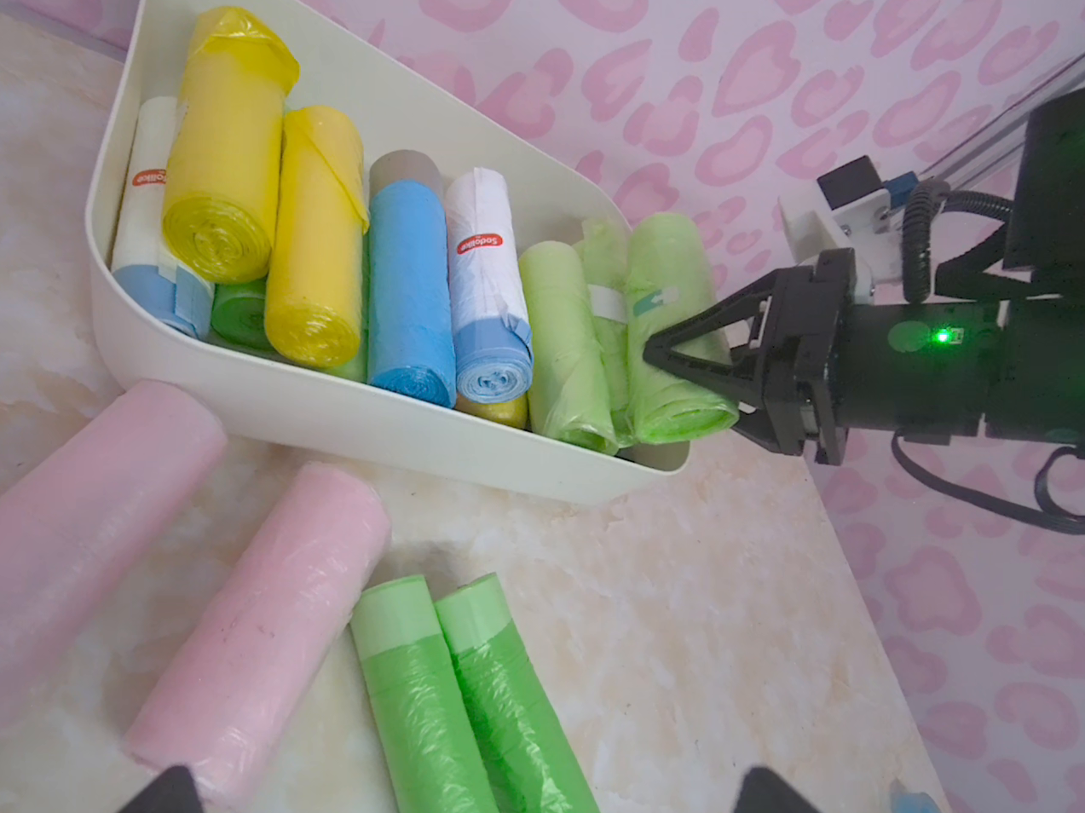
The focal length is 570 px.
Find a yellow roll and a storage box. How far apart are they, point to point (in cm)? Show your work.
Yellow roll: pixel (243, 67), depth ≈ 28.1 cm
Storage box: pixel (289, 405), depth ≈ 25.7 cm
Difference in the image plane ≈ 16.1 cm
Depth difference = 28.1 − 25.7 = 2.4 cm
Total distance = √(difference in the image plane² + depth difference²) = √(16.1² + 2.4²) = 16.3 cm
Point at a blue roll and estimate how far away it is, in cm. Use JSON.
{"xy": [408, 316], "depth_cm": 28.2}
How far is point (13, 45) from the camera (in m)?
0.314
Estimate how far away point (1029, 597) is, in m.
0.565
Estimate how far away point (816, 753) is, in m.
0.459
